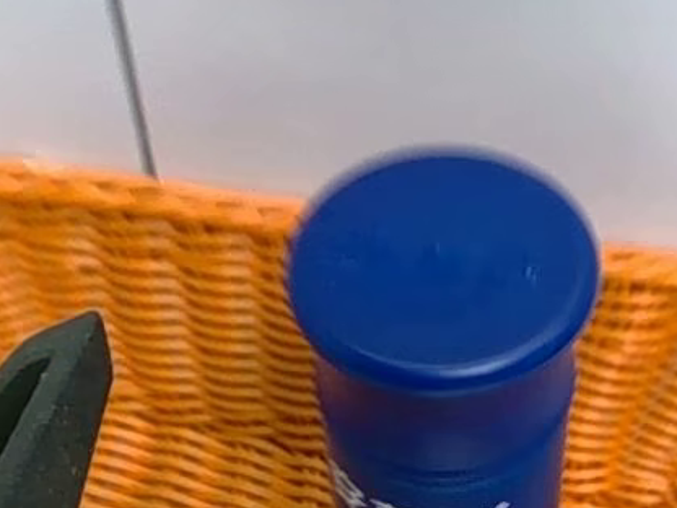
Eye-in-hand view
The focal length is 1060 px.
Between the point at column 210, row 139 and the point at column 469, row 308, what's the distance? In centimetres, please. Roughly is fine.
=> 17 centimetres
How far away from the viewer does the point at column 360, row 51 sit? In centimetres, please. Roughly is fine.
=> 28 centimetres
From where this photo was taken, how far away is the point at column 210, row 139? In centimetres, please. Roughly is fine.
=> 32 centimetres
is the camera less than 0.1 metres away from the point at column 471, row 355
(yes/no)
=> no
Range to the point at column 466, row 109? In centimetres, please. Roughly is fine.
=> 29 centimetres
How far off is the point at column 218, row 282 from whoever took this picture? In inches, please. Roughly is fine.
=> 13 inches
